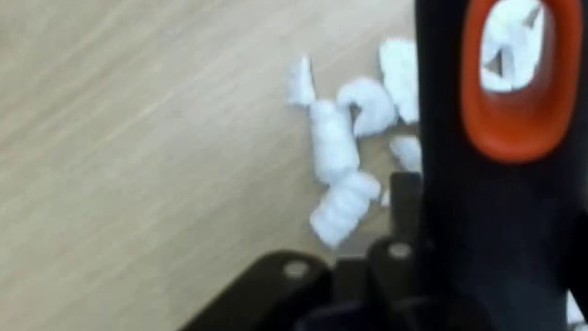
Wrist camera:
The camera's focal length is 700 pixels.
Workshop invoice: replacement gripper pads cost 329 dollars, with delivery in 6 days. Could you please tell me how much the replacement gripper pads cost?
The replacement gripper pads cost 329 dollars.
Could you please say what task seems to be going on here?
A black tool with an orange-rimmed hole seems to be in use near scattered white pieces, possibly to clear them up.
Nearer to camera: the spot seen at <516, 190>, or the spot at pixel <73, 213>? Tell me briefly.
The spot seen at <516, 190>, by the look of it.
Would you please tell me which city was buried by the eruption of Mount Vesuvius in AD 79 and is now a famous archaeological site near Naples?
Pompeii was buried by the eruption of Mount Vesuvius in AD 79, as was nearby Herculaneum.
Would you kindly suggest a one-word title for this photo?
Cleanup
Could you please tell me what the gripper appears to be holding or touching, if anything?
A black object with an orange-rimmed hole
